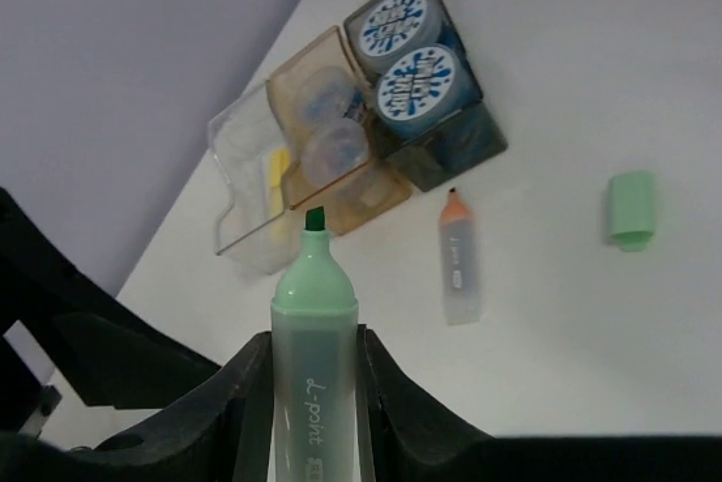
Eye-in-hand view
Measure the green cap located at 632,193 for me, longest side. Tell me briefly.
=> It's 1.9 inches long.
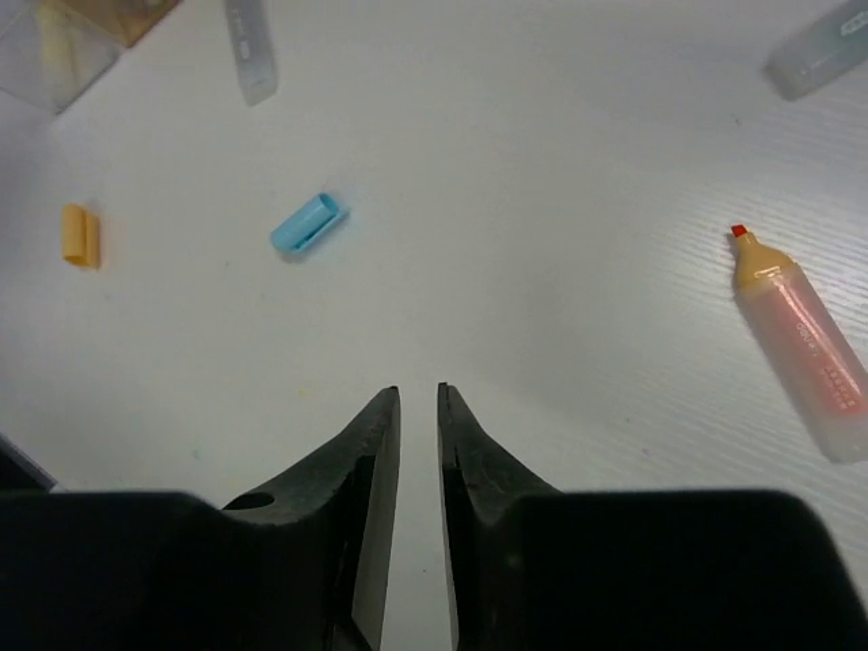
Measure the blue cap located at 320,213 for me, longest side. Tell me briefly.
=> It's 1.6 inches long.
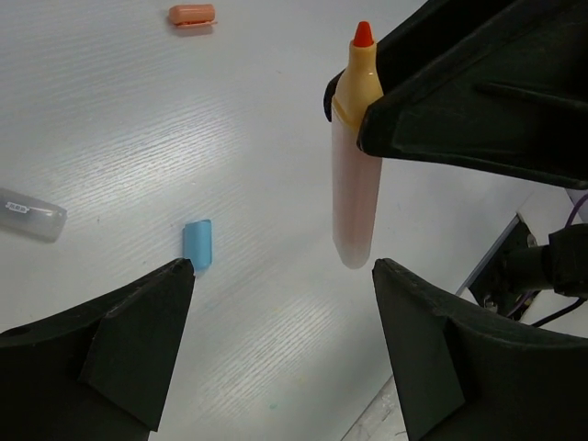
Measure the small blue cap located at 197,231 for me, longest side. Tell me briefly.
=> It's 1.6 inches long.
